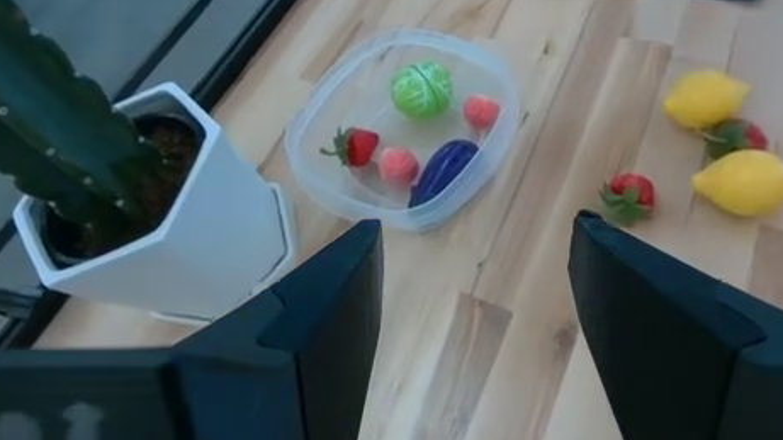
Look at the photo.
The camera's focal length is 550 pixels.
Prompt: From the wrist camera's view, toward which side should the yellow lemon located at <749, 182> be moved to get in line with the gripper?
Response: left

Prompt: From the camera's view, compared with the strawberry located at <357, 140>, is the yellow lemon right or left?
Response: right

